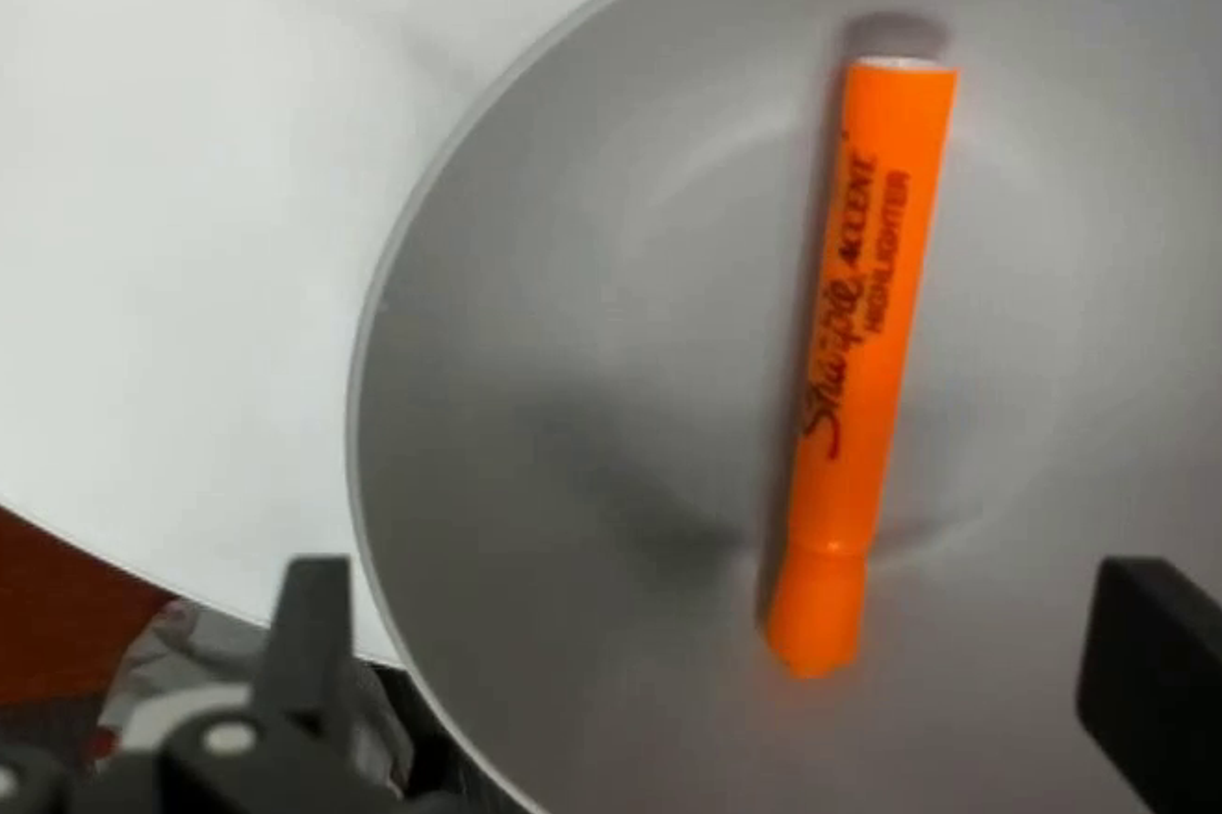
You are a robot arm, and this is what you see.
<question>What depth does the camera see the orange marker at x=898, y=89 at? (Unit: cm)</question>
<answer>around 22.7cm</answer>
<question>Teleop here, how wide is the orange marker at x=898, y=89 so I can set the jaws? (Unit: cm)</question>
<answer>around 1.7cm</answer>
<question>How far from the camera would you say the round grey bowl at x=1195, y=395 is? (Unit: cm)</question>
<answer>around 25.2cm</answer>
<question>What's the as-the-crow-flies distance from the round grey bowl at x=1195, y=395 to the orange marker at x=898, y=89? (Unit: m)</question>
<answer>around 0.084m</answer>
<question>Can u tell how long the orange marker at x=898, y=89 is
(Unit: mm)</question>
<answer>around 119mm</answer>
